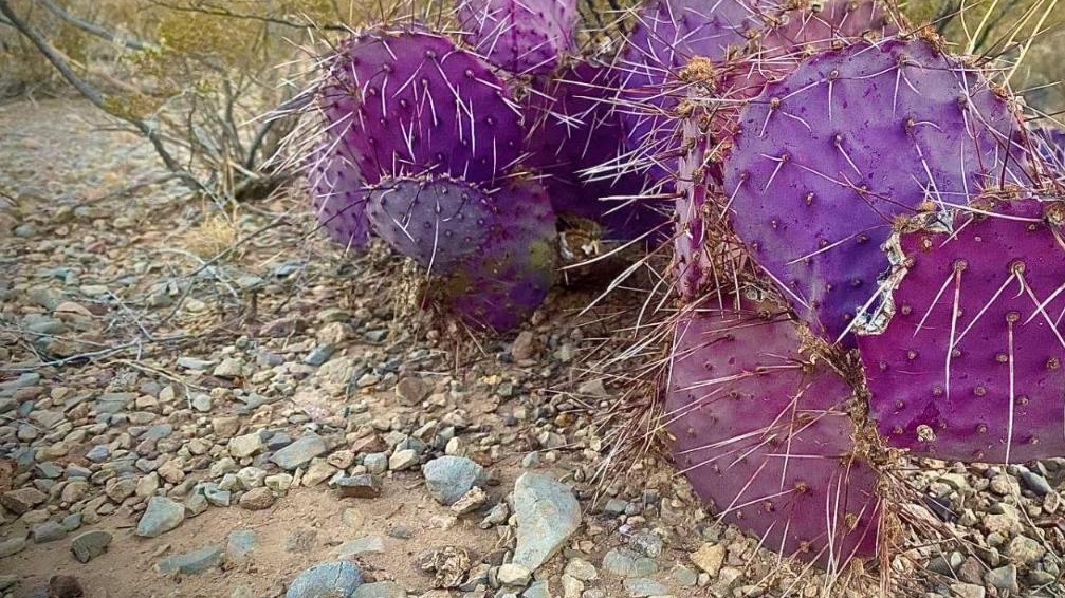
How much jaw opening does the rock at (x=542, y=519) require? around 3.7cm
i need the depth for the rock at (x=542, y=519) around 48.8cm
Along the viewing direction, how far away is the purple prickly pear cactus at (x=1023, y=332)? around 38.6cm
